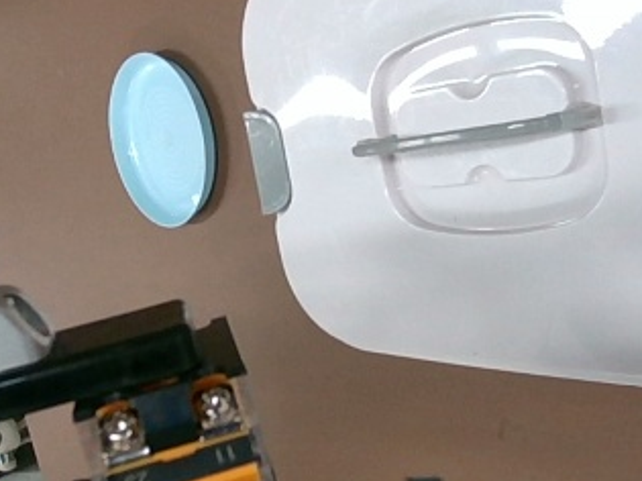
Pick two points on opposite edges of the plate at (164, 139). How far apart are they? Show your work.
Actual span ≈ 18.6 cm
Edges: (141, 53), (183, 223)
Span in the image = √((183 - 141)² + (223 - 53)²) = 175 px
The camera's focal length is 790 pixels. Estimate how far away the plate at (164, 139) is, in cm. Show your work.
Depth = focal length · actual span / span in the image = 790 · 18.6 / 175 = 84.0 cm
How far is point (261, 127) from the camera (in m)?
0.49
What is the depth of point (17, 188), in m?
1.19
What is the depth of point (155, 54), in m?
0.83
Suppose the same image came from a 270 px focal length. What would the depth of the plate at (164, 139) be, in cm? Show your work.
Depth = focal length · actual span / span in the image = 270 · 18.6 / 175 = 28.7 cm
